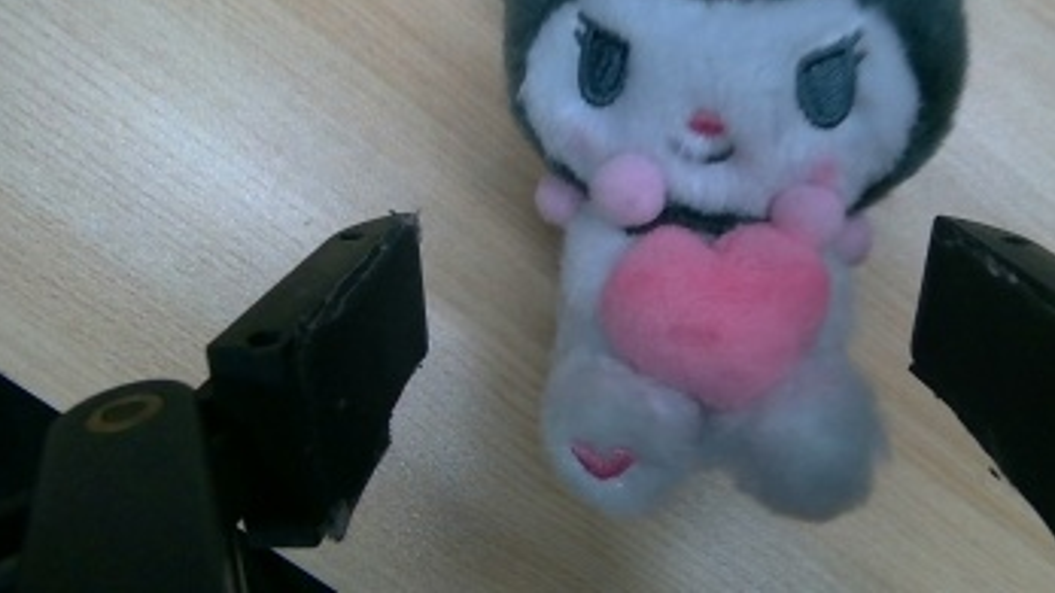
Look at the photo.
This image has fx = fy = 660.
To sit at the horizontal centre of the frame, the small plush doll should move left.
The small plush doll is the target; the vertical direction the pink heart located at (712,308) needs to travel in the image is up.
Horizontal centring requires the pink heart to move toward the left.
